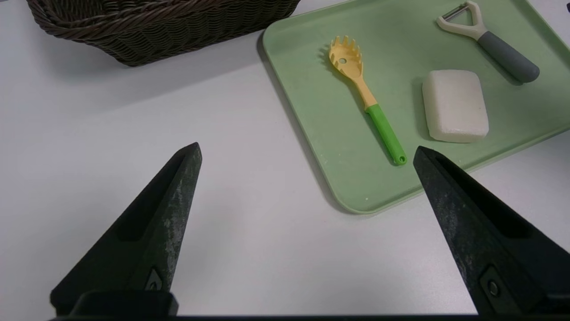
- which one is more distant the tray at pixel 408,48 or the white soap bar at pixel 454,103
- The tray
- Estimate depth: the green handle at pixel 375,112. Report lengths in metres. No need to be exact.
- 0.33 metres
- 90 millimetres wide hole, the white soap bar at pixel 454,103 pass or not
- Yes
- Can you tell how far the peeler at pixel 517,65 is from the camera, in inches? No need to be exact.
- 14 inches
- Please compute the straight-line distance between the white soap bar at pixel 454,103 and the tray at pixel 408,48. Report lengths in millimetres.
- 105 millimetres
